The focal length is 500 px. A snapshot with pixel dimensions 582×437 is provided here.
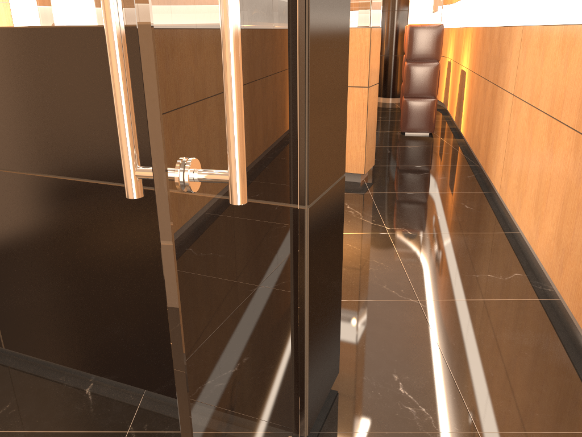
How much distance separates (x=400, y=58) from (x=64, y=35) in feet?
30.8

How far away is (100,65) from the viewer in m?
1.63

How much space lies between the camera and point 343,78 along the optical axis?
5.55 ft

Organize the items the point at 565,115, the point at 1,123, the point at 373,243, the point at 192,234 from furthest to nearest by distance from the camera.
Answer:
the point at 373,243, the point at 565,115, the point at 1,123, the point at 192,234

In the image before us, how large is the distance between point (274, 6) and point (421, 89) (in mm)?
6375

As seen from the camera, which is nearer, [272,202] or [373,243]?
[272,202]

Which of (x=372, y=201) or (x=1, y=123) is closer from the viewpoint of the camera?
(x=1, y=123)

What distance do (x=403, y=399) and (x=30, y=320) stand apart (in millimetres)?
1633

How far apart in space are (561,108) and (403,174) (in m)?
2.50

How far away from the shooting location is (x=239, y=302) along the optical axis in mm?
948

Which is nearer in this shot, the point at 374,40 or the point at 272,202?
the point at 272,202

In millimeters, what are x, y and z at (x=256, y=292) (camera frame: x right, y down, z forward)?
(-74, 157, 1068)

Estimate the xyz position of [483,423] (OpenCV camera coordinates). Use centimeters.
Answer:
(75, 79, 195)

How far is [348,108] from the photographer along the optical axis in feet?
15.7

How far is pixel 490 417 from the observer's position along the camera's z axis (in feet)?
6.50

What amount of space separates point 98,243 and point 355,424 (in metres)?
1.20

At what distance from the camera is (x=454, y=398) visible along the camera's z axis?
2089 millimetres

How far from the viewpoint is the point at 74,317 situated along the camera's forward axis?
209 centimetres

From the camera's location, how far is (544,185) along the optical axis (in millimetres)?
3080

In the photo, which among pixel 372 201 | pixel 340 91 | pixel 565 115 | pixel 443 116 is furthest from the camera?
pixel 443 116

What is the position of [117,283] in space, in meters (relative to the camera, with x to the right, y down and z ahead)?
(-0.66, 0.25, 1.93)

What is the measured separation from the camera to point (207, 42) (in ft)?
2.33

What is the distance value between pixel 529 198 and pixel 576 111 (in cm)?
87
